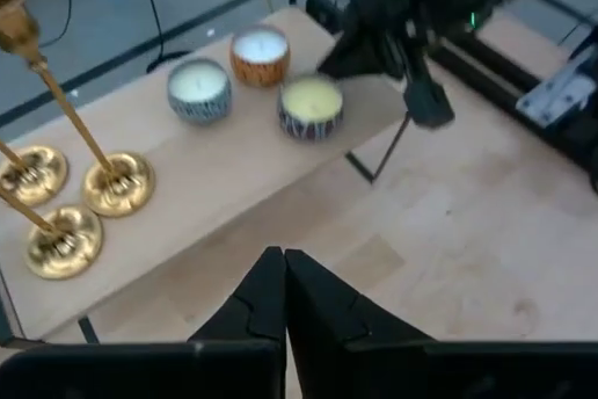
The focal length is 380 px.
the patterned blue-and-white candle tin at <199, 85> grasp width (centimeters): 6.0
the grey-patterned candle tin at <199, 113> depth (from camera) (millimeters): 350
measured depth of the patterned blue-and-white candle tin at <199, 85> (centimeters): 36.0
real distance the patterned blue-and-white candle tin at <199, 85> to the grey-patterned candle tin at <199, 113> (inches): 1.2
